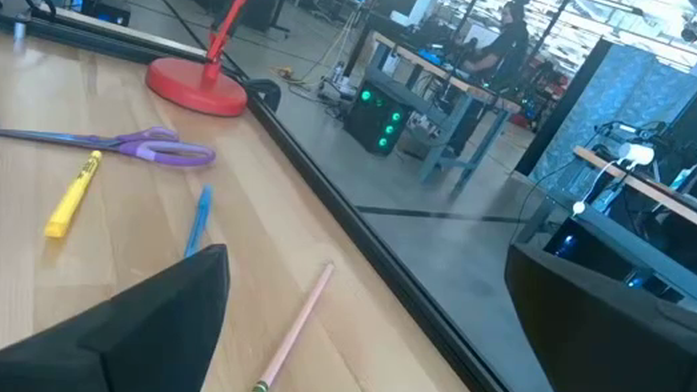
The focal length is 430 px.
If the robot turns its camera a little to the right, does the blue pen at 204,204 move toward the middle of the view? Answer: No.
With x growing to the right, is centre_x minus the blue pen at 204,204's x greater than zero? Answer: Yes.
